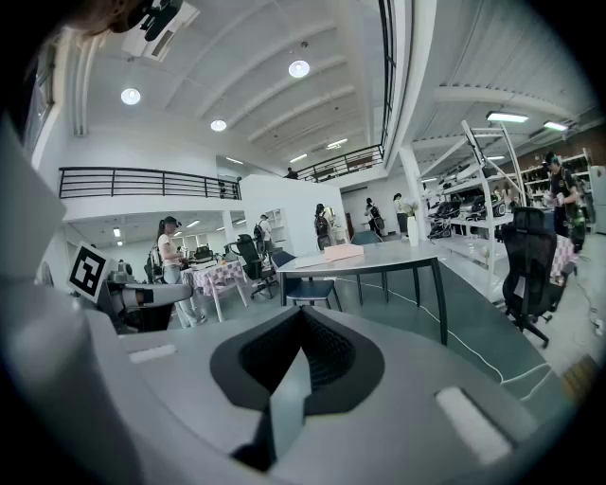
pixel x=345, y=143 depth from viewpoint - 7.52 meters
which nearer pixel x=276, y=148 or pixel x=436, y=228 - pixel x=436, y=228
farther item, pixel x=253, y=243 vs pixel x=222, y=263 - pixel x=253, y=243
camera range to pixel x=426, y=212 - 2.44 meters
